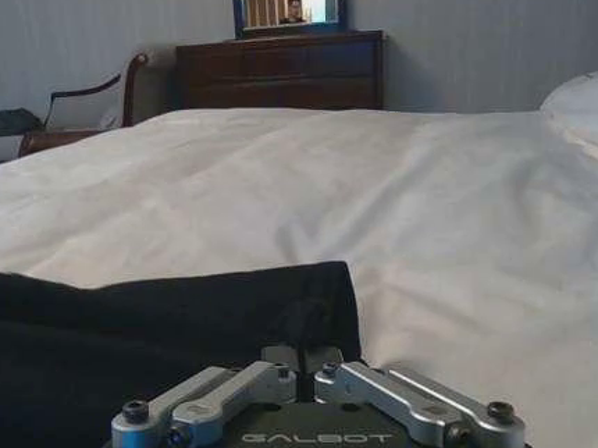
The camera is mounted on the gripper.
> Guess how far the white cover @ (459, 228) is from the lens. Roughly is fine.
Looks like 0.47 meters.
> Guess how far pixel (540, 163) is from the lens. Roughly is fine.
Looks like 0.64 meters.
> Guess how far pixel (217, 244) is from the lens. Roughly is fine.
Looks like 0.48 meters.
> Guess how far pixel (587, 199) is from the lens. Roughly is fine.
Looks like 0.53 meters.
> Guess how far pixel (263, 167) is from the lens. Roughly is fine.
Looks like 0.75 meters.
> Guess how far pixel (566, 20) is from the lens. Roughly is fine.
Looks like 3.04 meters.
